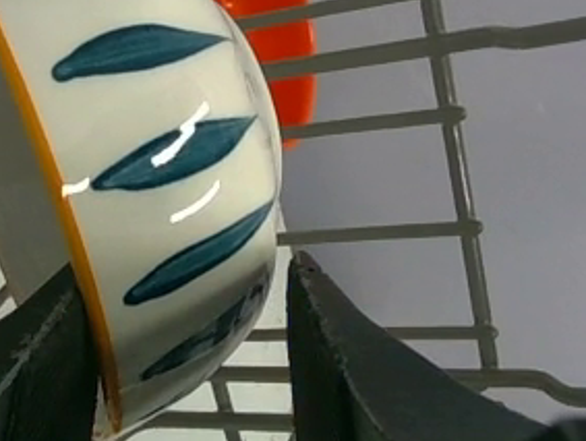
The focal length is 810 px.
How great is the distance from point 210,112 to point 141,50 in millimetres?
16

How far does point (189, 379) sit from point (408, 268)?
0.466m

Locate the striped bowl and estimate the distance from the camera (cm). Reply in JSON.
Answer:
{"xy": [119, 131], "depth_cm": 12.5}

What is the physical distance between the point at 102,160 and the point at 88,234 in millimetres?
12

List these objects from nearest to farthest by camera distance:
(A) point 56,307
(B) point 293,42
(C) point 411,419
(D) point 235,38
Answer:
(C) point 411,419 < (A) point 56,307 < (D) point 235,38 < (B) point 293,42

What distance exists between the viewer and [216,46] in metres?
0.141

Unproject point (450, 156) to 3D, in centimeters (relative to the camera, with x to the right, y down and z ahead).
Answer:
(3.9, -1.6, 20.3)

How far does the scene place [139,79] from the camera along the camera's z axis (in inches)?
5.03

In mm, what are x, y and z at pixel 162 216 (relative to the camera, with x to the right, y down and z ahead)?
(-21, -1, 130)

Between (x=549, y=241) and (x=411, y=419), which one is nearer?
(x=411, y=419)

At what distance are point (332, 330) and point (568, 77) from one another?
1.457ft

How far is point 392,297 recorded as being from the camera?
621 mm

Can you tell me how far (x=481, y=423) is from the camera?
0.261 ft

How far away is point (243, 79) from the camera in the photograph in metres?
0.145

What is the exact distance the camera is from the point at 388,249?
60.4cm

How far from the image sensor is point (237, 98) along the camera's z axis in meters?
0.142

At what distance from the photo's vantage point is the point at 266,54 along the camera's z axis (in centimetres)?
40.9

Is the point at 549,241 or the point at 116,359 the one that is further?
the point at 549,241
